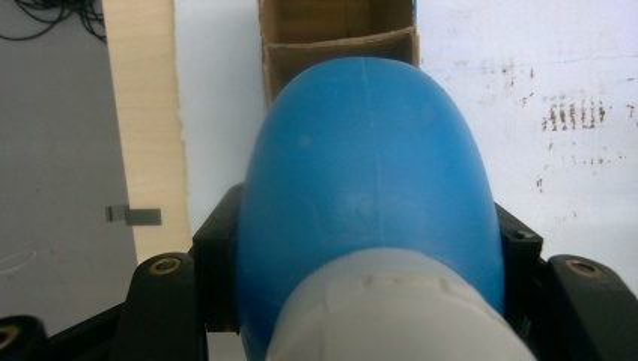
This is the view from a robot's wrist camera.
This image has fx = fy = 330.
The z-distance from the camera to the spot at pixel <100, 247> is 1090 millimetres.
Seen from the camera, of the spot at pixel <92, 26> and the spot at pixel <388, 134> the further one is the spot at pixel <92, 26>.
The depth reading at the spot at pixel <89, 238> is 1086 millimetres.
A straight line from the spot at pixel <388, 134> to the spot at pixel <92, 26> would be 1276 millimetres long.
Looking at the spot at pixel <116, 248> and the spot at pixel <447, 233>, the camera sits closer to the spot at pixel <447, 233>.
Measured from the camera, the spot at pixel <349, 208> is 68 millimetres away.
